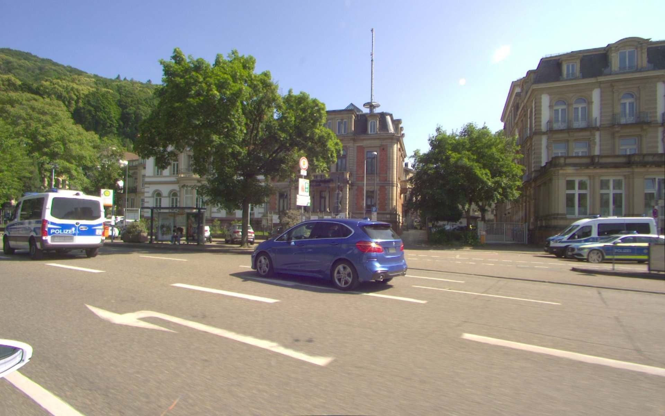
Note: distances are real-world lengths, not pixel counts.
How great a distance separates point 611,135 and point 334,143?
93.5ft

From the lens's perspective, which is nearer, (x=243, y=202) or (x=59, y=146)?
(x=243, y=202)

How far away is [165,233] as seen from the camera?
22.9 meters

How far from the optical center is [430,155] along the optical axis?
1137 inches

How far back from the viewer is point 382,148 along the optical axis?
3673 centimetres

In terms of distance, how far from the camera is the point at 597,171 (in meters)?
26.4

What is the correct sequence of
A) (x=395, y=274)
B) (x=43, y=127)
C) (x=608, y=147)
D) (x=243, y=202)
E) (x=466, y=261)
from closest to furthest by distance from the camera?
(x=395, y=274) < (x=466, y=261) < (x=243, y=202) < (x=608, y=147) < (x=43, y=127)

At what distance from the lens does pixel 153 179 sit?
44339 millimetres

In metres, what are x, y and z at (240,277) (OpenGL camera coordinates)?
(-2.41, -1.58, -8.87)

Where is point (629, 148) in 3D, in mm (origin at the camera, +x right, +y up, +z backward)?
(27339, 5814, -31318)

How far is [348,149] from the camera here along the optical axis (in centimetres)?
3742

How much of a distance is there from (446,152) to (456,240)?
26.7 feet

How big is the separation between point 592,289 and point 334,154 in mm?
12417

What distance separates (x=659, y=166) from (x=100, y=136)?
248ft

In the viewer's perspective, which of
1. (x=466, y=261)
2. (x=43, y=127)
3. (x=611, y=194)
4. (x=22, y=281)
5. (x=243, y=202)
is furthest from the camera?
(x=43, y=127)

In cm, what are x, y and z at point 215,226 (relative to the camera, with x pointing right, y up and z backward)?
(-1404, -137, -4067)

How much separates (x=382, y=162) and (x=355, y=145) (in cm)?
355

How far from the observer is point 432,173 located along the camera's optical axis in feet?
92.5

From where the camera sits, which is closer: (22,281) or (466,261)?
(22,281)

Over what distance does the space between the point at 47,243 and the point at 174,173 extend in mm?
34886

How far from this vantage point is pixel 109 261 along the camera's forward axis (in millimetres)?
11884

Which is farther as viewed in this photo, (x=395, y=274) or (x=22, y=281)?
(x=22, y=281)

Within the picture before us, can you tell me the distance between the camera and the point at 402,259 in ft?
24.4
